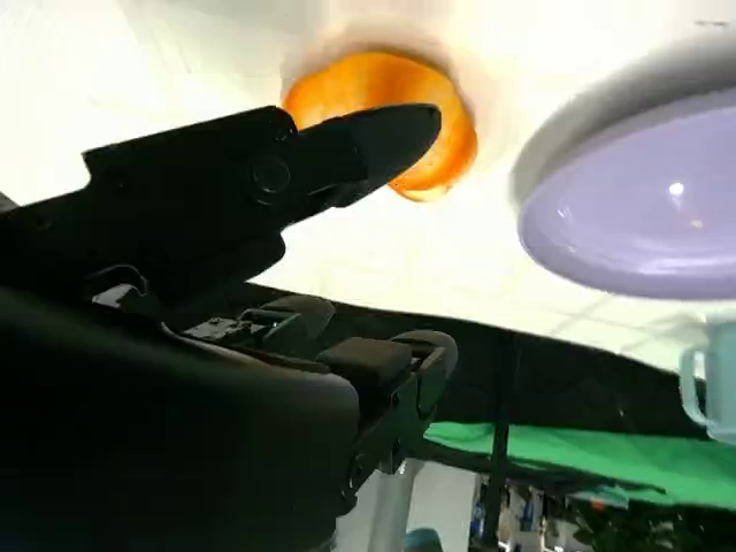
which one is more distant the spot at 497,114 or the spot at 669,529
The spot at 669,529

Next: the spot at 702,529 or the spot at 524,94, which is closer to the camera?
The spot at 524,94

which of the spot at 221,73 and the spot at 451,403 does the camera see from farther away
The spot at 451,403

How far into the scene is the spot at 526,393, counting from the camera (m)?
0.823 m

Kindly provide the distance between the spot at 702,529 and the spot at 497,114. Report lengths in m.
4.026 m

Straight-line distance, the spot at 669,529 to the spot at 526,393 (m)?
3.391 m

